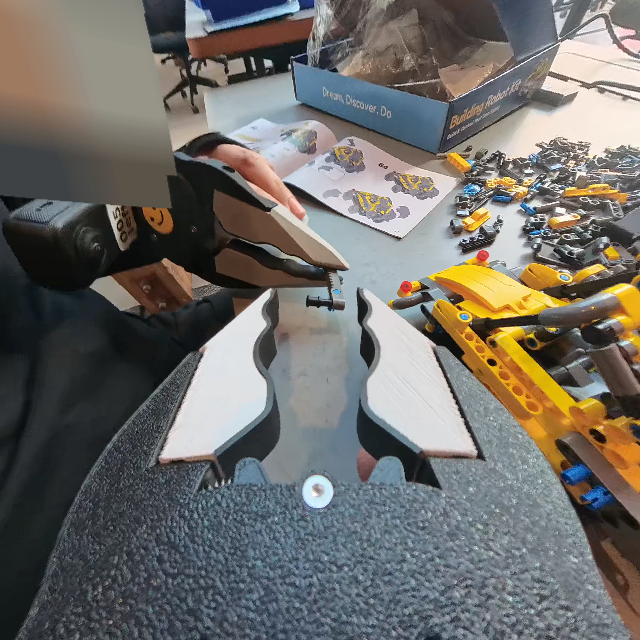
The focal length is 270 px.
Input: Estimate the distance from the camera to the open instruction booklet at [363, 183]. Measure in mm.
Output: 318
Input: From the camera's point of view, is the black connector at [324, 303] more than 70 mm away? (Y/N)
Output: Y
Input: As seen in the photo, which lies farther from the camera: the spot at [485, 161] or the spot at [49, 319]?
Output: spot at [485, 161]
